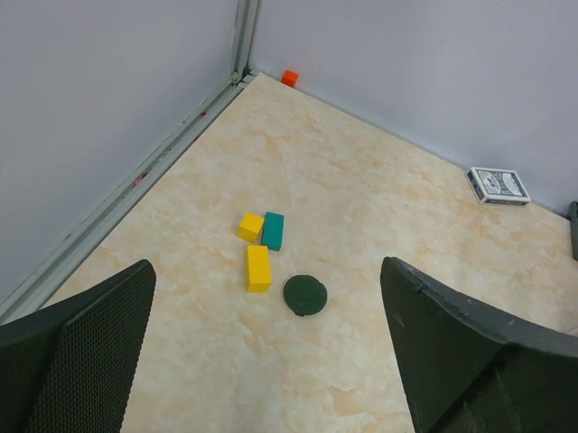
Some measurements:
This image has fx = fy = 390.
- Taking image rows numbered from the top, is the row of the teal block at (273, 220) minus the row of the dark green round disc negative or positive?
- Negative.
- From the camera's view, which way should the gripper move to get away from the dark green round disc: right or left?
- Left.
